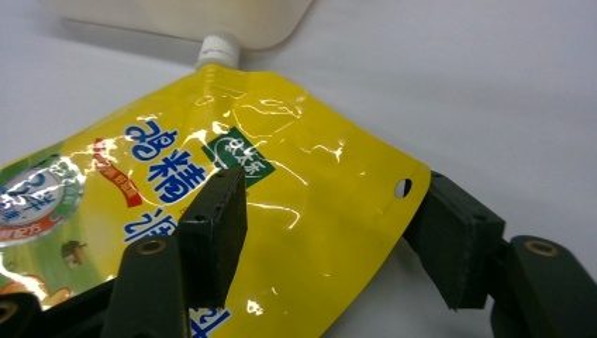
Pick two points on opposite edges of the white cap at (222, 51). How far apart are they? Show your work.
True span ≈ 1.9 cm
Endpoints: (200, 51), (238, 51)
Span in the image = 238 − 200 = 38 px
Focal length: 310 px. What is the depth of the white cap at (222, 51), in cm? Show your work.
Distance = focal length × true span ÷ span in the image = 310 × 1.9 ÷ 38 = 15.5 cm
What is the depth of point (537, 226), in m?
0.106
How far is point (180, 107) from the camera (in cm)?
15.1
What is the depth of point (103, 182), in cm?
13.3
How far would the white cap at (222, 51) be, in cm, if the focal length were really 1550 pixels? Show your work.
Distance = focal length × true span ÷ span in the image = 1550 × 1.9 ÷ 38 = 77.5 cm
